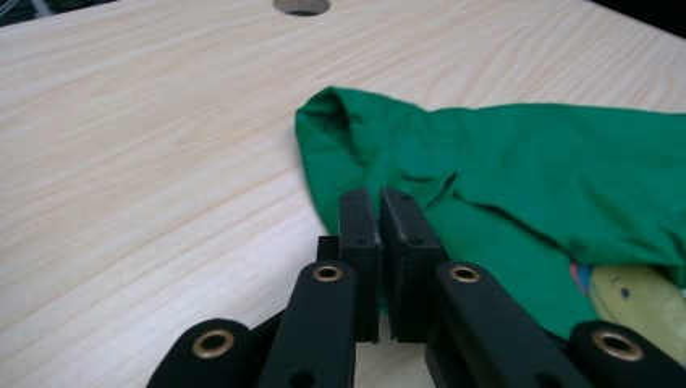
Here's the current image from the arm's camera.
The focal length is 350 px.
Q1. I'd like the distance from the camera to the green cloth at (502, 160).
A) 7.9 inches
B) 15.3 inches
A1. A

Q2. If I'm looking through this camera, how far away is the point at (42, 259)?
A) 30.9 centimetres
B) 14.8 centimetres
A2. B

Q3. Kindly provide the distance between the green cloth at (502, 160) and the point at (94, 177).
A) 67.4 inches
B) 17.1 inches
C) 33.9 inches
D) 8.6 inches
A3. D

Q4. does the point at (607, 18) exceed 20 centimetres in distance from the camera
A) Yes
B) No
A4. A

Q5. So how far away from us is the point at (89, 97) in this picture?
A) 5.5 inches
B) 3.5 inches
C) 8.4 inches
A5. C

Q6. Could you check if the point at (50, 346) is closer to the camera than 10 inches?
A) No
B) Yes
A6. B

